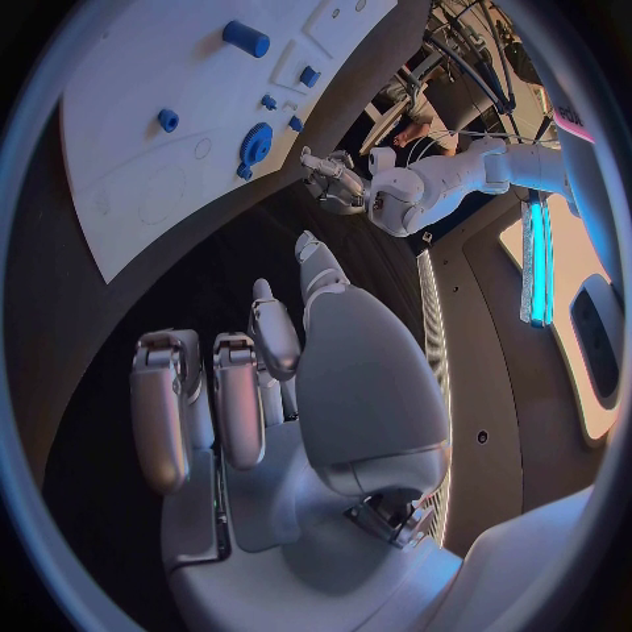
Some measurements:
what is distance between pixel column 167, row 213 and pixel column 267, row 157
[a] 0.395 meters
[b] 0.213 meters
[b]
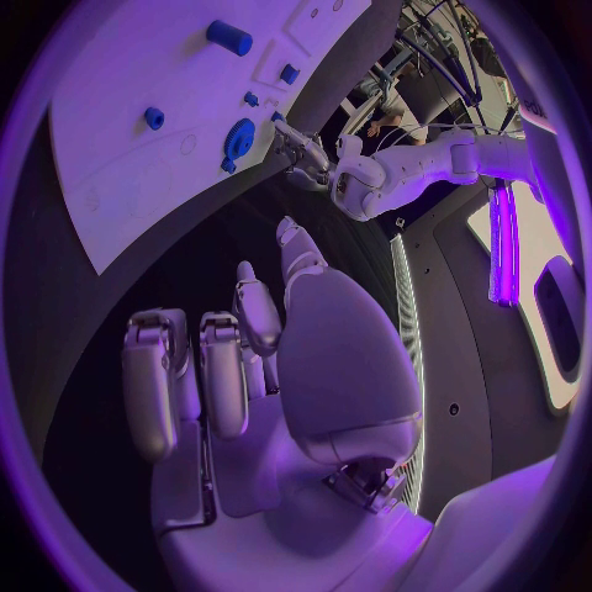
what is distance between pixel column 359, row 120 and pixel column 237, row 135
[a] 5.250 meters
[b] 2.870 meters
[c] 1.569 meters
[c]
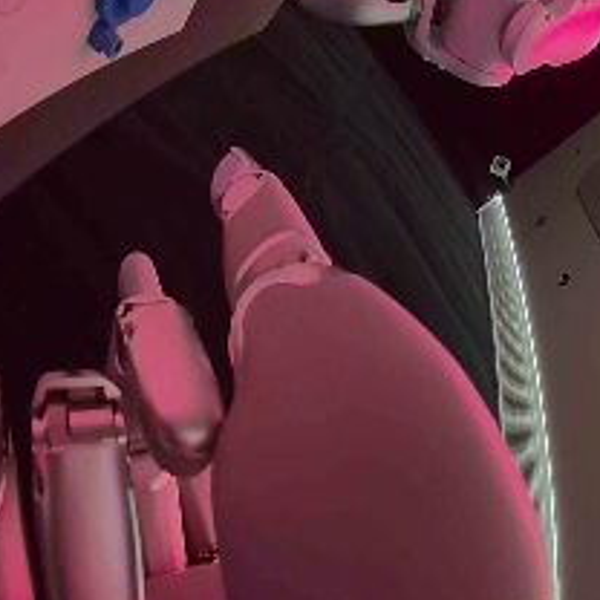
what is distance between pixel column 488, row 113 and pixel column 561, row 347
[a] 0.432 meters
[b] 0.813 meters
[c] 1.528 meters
[c]
